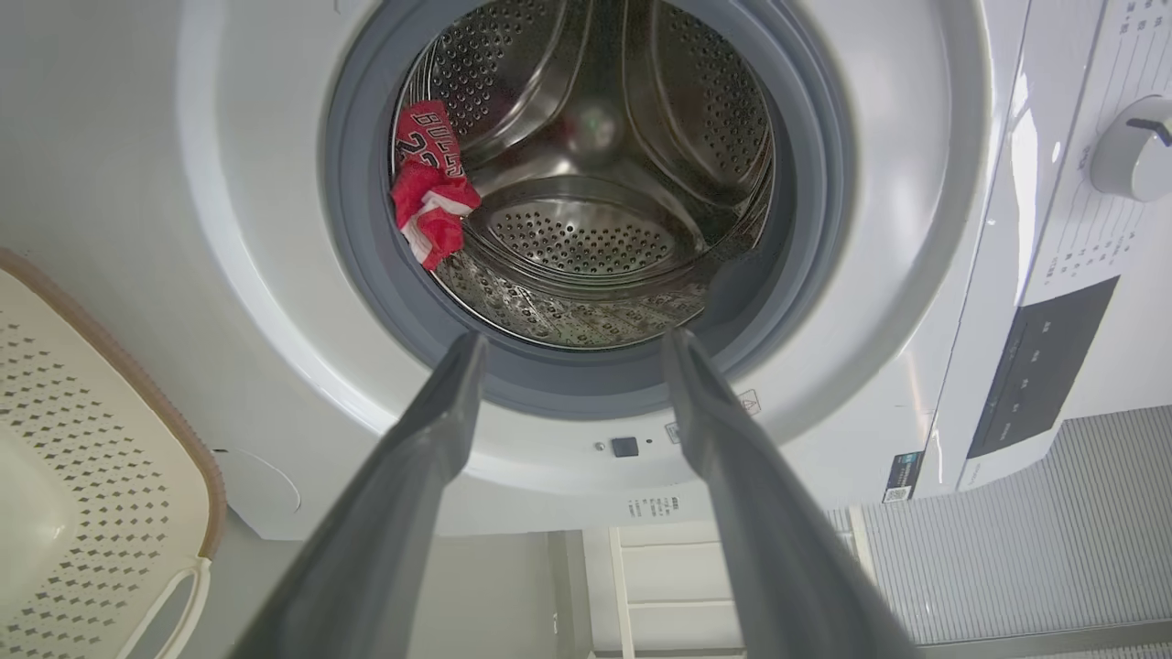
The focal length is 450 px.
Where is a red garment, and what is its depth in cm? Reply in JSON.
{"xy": [433, 193], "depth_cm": 39.7}
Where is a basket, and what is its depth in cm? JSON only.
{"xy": [112, 486], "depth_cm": 36.7}
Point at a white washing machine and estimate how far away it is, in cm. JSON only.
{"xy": [197, 113], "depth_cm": 27.4}
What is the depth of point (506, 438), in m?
0.42
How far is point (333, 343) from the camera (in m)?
0.38
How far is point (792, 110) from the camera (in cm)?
25.8
